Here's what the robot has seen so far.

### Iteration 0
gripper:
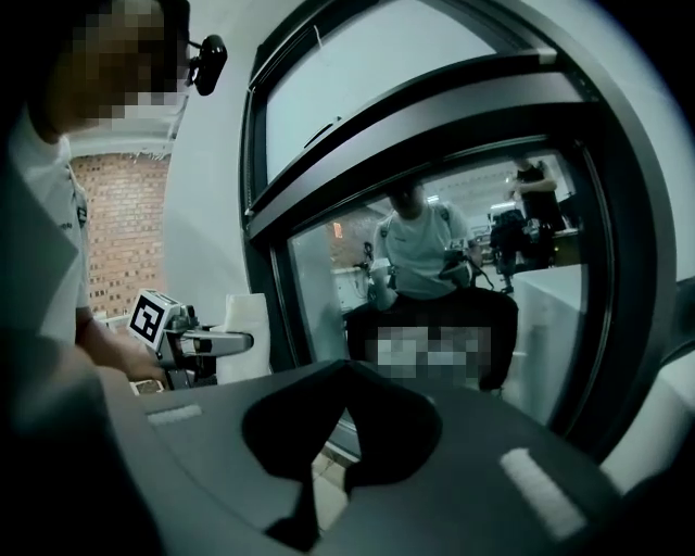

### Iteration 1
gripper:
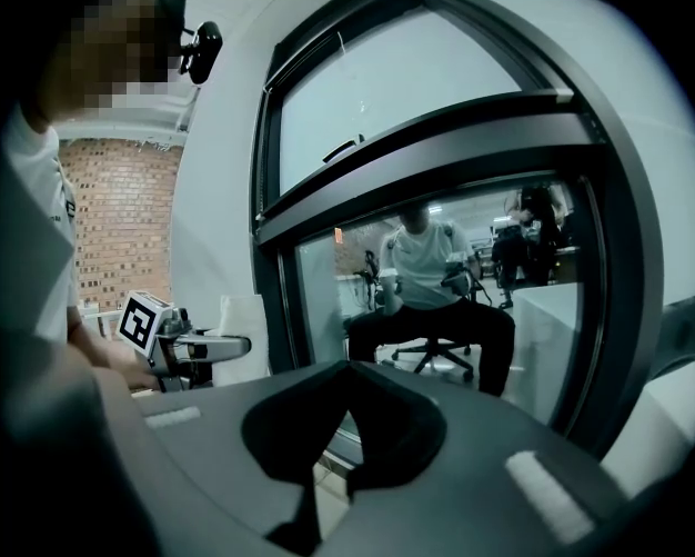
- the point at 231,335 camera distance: 9 inches.
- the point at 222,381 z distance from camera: 8 inches.
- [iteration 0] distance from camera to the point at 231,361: 8 inches.
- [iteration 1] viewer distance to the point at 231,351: 8 inches.
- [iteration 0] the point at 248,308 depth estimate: 9 inches.
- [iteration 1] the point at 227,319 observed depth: 8 inches.
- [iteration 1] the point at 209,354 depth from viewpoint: 7 inches.
